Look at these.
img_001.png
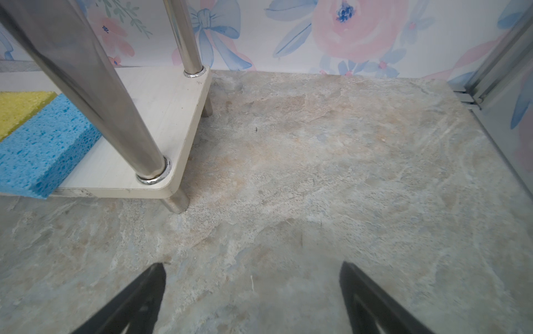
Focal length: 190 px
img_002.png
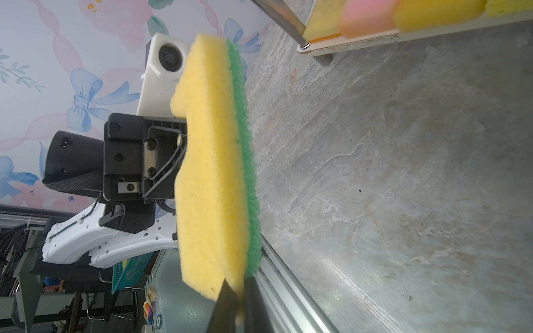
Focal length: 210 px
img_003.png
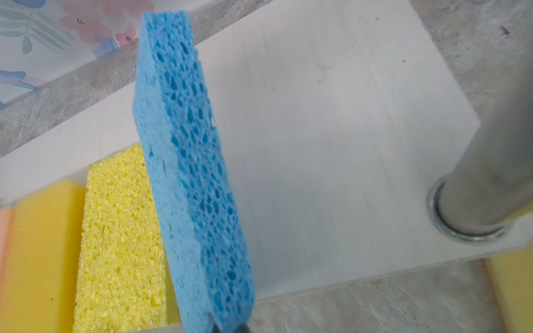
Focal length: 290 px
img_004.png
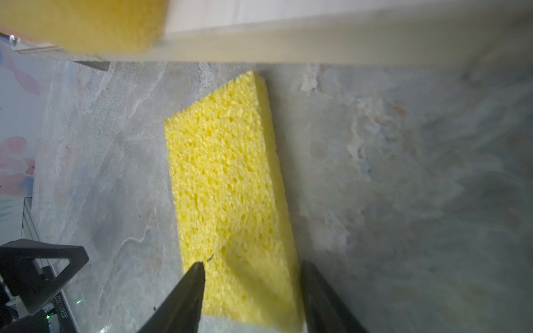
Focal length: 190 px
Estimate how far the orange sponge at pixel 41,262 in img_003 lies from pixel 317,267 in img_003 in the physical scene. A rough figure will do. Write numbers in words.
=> one hundred ninety-one millimetres
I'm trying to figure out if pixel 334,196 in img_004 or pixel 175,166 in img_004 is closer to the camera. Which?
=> pixel 334,196 in img_004
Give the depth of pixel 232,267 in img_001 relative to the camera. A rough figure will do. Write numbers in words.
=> one hundred eighty millimetres
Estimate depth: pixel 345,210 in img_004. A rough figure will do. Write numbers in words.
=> eighty-seven millimetres
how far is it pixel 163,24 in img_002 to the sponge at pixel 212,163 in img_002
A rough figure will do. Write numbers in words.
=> five hundred eighty-two millimetres
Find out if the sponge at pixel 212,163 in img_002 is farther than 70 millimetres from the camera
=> yes
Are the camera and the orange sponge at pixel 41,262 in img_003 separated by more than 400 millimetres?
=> no
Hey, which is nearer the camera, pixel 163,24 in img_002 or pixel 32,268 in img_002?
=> pixel 32,268 in img_002
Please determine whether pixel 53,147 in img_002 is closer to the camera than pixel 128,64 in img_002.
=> yes
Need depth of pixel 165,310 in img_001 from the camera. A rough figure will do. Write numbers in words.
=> one hundred sixty-four millimetres
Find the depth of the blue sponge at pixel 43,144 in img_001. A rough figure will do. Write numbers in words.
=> one hundred seventy-two millimetres
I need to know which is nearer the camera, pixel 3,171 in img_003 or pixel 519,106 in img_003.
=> pixel 519,106 in img_003
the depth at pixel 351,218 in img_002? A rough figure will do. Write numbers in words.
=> three hundred twenty-four millimetres
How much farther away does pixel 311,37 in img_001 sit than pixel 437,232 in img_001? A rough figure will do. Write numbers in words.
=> one hundred fifty-nine millimetres
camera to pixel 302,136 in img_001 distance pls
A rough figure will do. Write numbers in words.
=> two hundred seventy-two millimetres
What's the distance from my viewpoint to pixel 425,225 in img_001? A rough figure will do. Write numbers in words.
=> one hundred ninety millimetres
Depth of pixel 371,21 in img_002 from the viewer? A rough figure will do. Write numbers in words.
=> two hundred eighty millimetres
